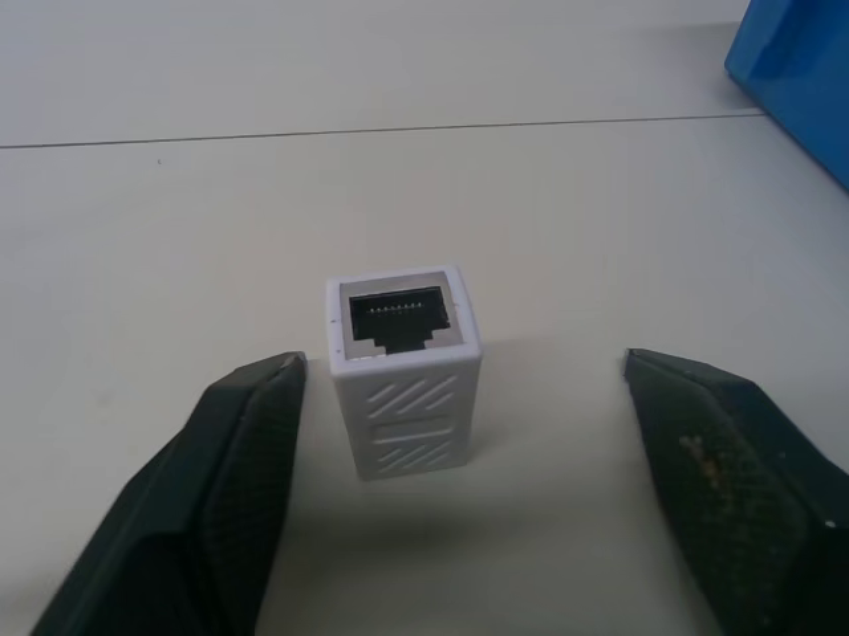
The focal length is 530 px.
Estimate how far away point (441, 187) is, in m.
0.150
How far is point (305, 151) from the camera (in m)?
0.162
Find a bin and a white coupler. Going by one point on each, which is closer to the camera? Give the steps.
Bin: pixel (799, 52), depth ≈ 15.5 cm
White coupler: pixel (402, 374), depth ≈ 7.7 cm
Depths: 7.7 < 15.5
Answer: white coupler
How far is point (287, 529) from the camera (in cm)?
8.9
